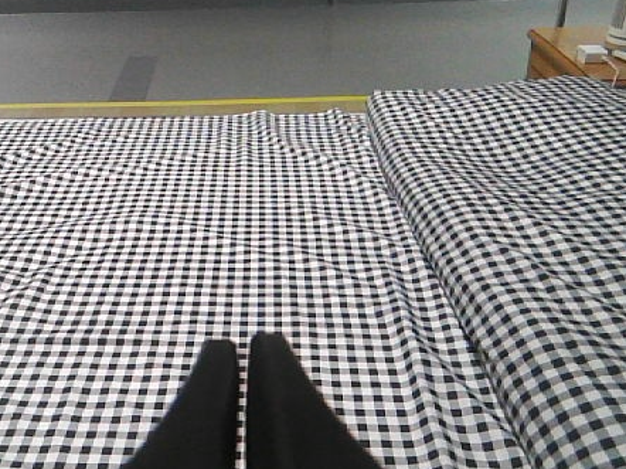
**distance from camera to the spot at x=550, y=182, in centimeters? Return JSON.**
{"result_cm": 106.5}

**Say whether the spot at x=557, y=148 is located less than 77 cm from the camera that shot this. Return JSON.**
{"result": false}

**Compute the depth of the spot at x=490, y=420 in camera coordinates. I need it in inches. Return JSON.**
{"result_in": 28.3}

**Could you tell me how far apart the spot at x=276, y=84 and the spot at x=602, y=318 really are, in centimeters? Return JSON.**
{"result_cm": 268.5}

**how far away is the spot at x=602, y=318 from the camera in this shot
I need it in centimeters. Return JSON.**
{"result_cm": 75.5}

